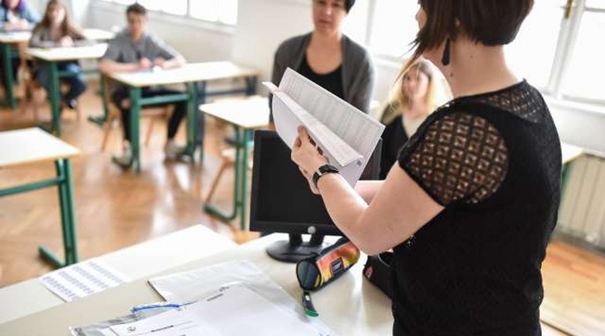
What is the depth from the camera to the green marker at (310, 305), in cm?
124.5
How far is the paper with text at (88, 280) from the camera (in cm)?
169.7
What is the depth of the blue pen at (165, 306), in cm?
116.5
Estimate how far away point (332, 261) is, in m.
1.36
